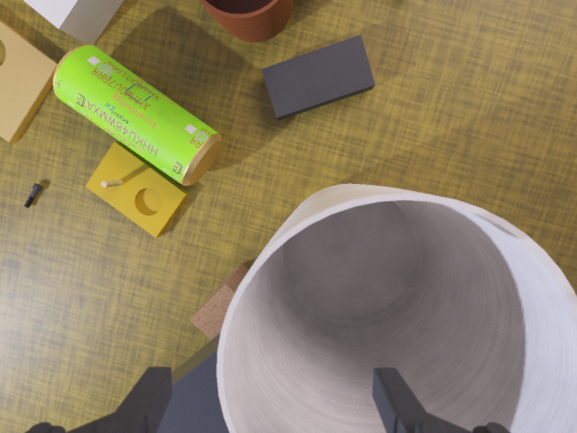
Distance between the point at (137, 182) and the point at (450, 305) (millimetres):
277 mm
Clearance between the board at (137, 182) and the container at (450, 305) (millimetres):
93 mm
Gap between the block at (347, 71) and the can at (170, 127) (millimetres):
50 mm
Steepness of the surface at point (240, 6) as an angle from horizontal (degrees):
0 deg
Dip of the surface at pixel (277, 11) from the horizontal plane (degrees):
88 deg
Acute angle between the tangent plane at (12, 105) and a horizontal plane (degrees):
0 deg
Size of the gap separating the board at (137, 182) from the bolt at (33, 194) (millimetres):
45 mm
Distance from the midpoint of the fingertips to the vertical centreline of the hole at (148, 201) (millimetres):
142 mm
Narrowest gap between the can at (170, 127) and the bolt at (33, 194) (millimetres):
86 mm
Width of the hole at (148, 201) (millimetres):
25 mm
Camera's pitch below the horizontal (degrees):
82 deg
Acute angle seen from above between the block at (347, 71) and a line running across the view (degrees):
18 deg
